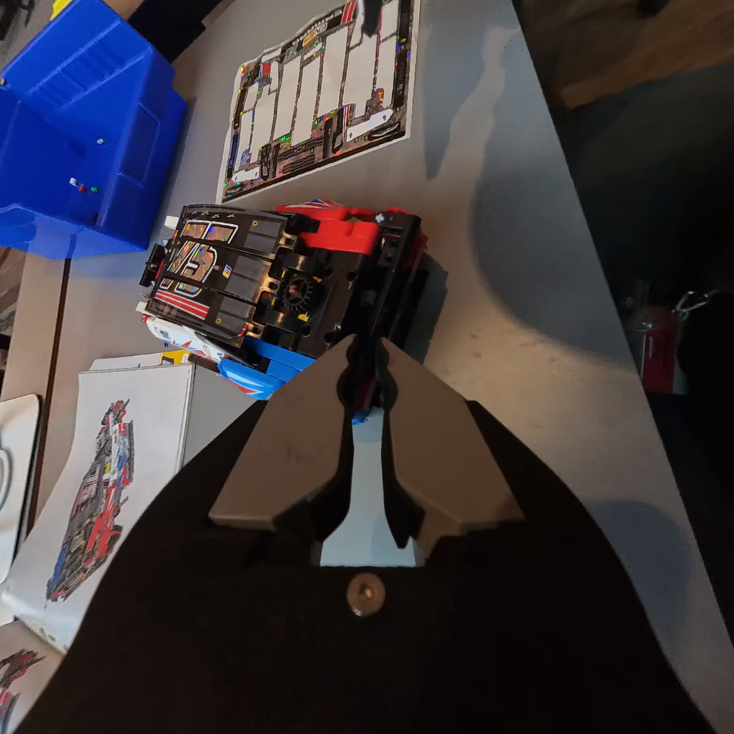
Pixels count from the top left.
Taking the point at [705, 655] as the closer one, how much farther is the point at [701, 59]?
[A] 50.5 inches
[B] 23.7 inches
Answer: [B]
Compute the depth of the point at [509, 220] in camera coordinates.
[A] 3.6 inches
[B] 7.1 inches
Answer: [B]
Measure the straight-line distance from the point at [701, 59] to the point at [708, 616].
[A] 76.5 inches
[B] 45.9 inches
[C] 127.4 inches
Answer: [B]
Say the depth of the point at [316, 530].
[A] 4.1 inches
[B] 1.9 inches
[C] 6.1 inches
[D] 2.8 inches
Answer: [D]
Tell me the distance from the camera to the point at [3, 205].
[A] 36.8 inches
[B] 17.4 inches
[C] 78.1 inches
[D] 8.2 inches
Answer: [B]
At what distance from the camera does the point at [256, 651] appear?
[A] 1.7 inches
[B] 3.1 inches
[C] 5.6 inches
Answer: [A]
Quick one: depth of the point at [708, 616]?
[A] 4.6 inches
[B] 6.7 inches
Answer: [A]
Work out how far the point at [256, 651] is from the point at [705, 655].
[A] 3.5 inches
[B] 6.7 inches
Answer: [B]
